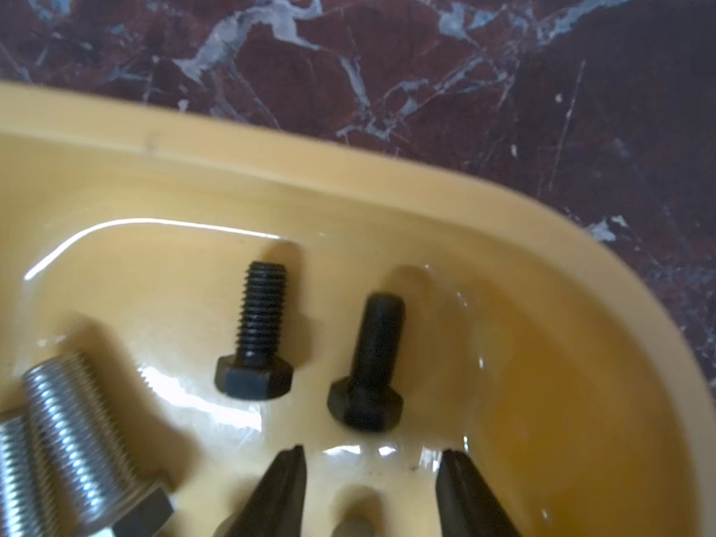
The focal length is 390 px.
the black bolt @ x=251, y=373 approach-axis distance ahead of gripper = 12 mm.
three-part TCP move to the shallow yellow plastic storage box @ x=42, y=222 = Left: 85 mm; up: 47 mm; forward: 30 mm.
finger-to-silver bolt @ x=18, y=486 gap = 95 mm.
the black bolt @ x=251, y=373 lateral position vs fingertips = Left: 30 mm.
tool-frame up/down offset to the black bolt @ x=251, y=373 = Up: 17 mm.
